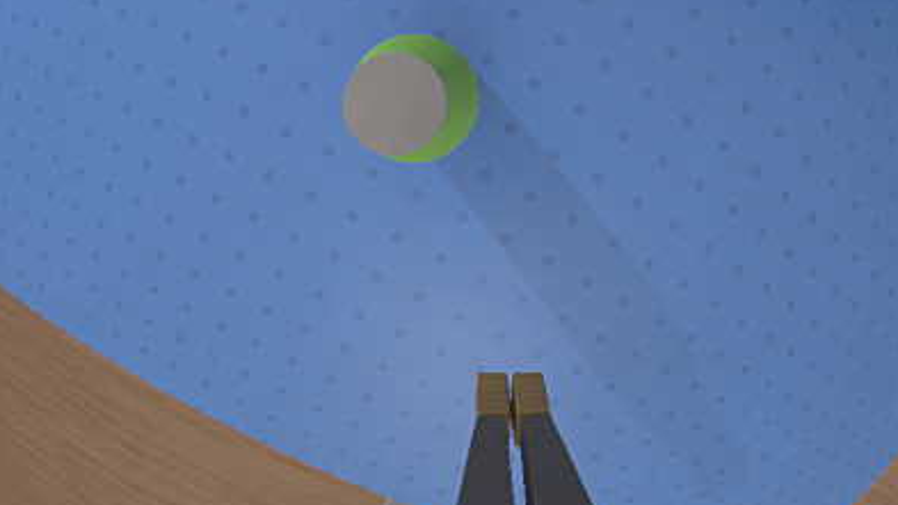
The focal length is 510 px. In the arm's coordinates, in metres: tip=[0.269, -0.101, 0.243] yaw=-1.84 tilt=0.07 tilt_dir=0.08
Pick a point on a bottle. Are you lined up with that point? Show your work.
Bottle: at (412, 99)
Where the gripper would land: (493, 211)
Error right in the image ≈ -0.026 m
Error up in the image ≈ 0.069 m
Image right, in the arm's axes = (cos(yaw), sin(yaw)) = (cos(-1.84), sin(-1.84)) = (-0.266, -0.964)
Image up, in the arm's axes = (-sin(yaw), cos(yaw)) = (0.964, -0.266)
Move = error right * image right + error up * image up = -0.026 * (-0.266, -0.964) + 0.069 * (0.964, -0.266) = (0.073, 0.007) m
Goal = tip + move = (0.269, -0.101) + (0.073, 0.007) = (0.342, -0.094) m
Distance to move = sqrt(0.073^2 + 0.007^2) = 0.073 m
Lined up (within 0.02 m)? 0.073 >= 0.02, so no
